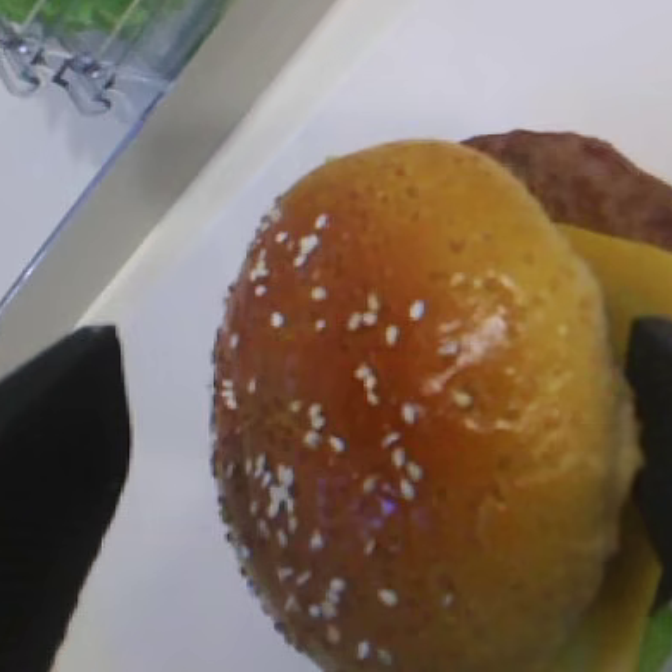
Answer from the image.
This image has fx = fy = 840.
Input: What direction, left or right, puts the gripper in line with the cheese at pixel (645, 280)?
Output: right
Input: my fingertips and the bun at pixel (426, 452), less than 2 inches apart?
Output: Yes
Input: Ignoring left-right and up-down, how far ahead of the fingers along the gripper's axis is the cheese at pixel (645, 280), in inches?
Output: 1.0
